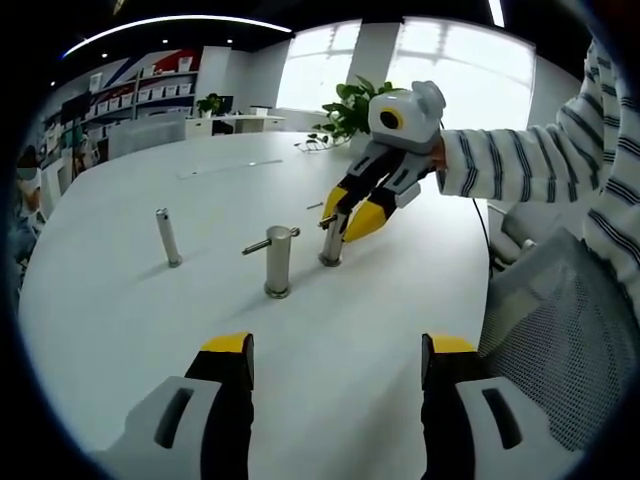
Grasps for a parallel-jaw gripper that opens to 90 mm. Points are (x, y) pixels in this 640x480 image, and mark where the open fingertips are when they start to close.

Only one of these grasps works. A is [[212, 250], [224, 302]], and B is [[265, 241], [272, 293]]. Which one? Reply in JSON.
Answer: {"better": "B", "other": "misses"}

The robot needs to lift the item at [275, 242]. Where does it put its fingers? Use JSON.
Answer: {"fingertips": [[231, 273], [298, 259]]}

